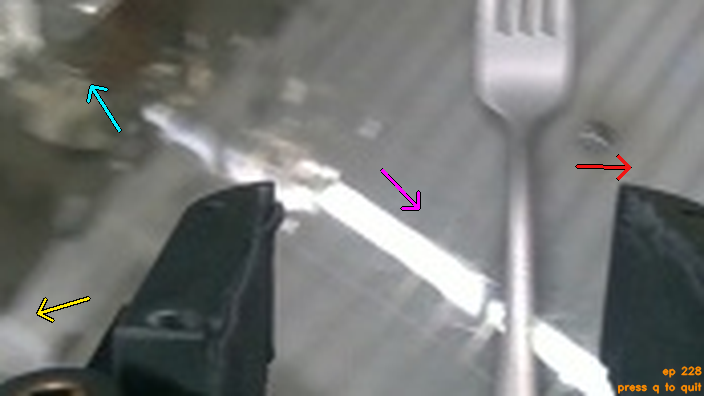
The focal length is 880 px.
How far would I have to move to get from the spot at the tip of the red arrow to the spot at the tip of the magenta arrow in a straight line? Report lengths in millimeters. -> 52 mm
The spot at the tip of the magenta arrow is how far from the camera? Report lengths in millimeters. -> 214 mm
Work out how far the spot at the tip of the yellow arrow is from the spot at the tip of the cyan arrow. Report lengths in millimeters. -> 57 mm
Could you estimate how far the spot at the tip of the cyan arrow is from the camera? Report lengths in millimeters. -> 200 mm
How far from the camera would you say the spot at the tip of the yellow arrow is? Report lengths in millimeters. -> 213 mm
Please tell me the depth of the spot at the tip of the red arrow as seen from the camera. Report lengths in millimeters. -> 213 mm
